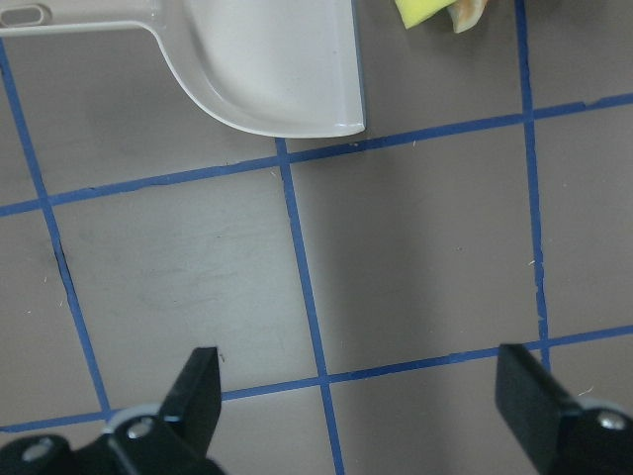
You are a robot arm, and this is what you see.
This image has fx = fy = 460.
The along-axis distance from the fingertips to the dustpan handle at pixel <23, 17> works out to 21.3 centimetres.
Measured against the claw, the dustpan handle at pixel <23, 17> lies left.
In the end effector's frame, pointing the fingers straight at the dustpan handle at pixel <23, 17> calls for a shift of 24.0 centimetres to the left and 16.0 centimetres up.
